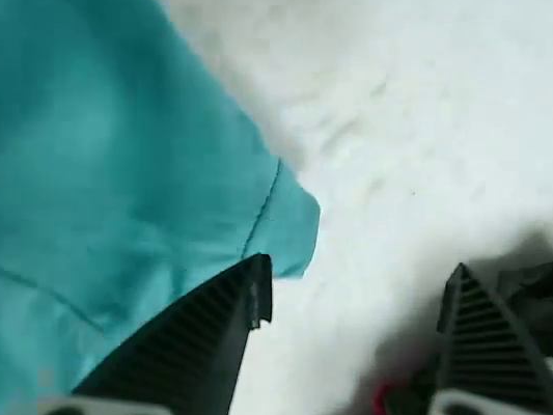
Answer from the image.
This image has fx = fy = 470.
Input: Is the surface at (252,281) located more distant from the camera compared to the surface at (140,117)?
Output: no
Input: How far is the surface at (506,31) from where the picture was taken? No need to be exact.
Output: Roughly 19 cm.
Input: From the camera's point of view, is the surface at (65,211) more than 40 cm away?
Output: no
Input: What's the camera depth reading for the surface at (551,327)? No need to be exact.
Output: Its depth is about 20 cm.
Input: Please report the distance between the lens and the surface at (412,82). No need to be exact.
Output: The surface at (412,82) sits about 19 cm away.
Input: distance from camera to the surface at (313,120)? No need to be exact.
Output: Its depth is about 19 cm.
